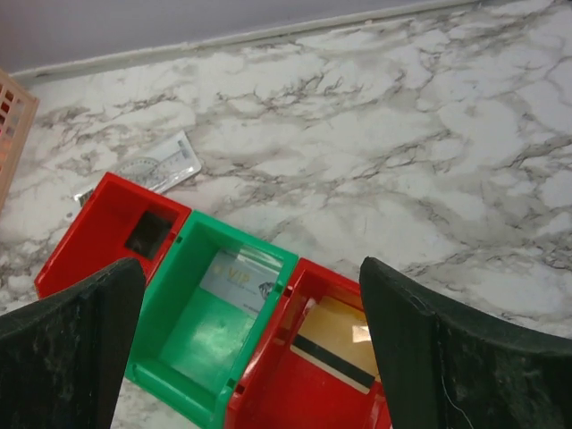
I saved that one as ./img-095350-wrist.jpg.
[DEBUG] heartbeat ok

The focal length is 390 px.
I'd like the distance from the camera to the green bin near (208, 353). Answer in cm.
About 40.7 cm.
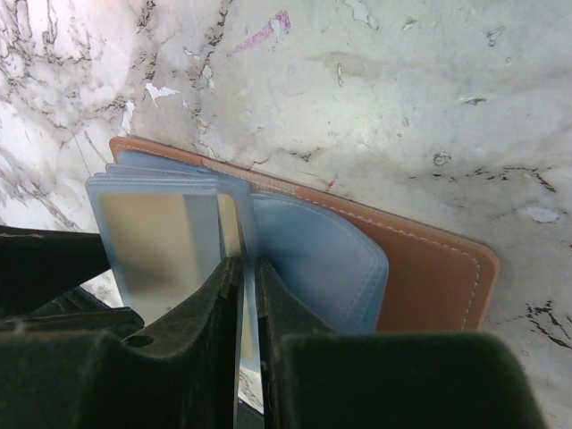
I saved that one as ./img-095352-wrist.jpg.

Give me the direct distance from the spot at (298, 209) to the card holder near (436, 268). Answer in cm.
About 4.4 cm.
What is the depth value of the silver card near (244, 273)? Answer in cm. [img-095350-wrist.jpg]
About 43.3 cm.
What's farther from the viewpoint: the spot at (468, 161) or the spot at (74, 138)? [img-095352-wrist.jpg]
The spot at (74, 138).
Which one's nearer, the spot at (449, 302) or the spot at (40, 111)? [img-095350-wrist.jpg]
The spot at (449, 302).
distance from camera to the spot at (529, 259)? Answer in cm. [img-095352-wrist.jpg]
About 9.0 cm.
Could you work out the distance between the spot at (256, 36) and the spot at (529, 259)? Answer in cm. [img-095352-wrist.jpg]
About 8.9 cm.
